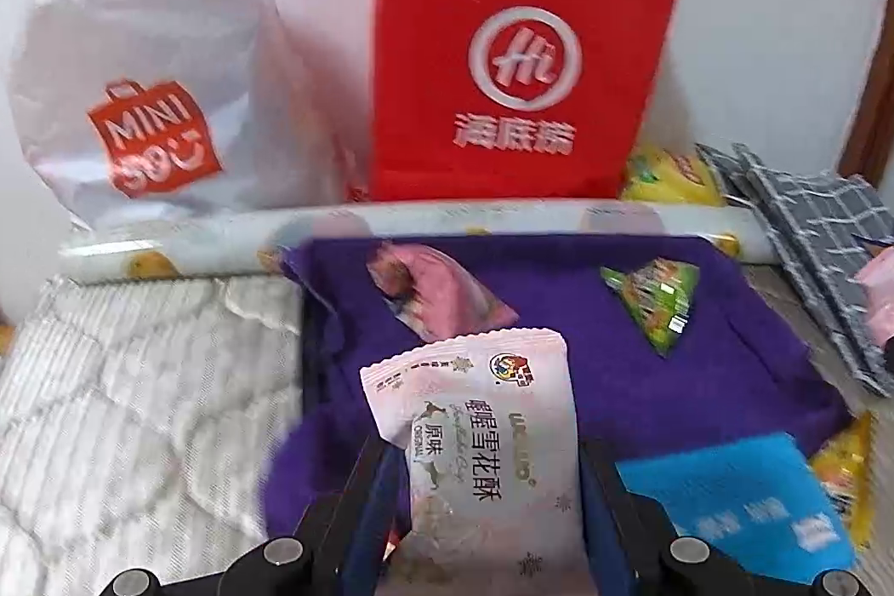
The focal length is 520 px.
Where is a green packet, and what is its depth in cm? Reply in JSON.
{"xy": [656, 293], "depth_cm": 34.9}
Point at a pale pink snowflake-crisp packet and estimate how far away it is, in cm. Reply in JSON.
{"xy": [481, 409], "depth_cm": 11.5}
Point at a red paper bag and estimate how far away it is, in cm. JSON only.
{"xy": [519, 31], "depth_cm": 34.8}
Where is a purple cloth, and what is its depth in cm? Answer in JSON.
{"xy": [737, 378], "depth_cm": 33.8}
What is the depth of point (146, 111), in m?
0.285
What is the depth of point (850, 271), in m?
0.445
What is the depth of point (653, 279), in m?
0.350
